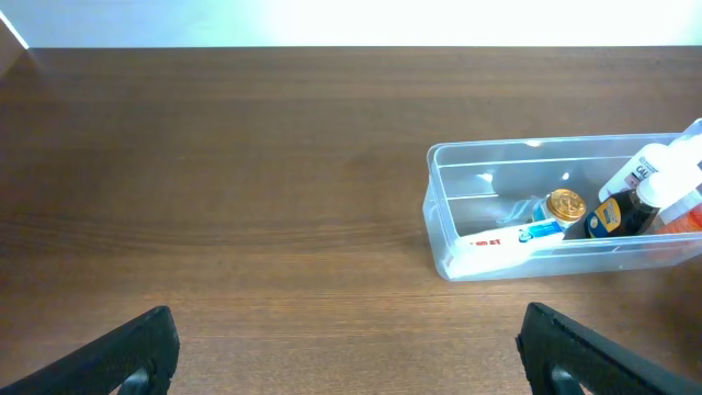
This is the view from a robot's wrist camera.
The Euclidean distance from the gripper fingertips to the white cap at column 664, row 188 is 0.40 metres.
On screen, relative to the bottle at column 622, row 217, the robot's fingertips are lower.
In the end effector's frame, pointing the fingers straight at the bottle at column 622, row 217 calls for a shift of 0.29 metres to the right and 0.11 metres down.
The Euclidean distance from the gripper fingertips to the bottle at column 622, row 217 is 0.41 metres.
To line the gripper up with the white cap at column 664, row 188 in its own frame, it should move 0.31 metres to the right and 0.07 metres down.
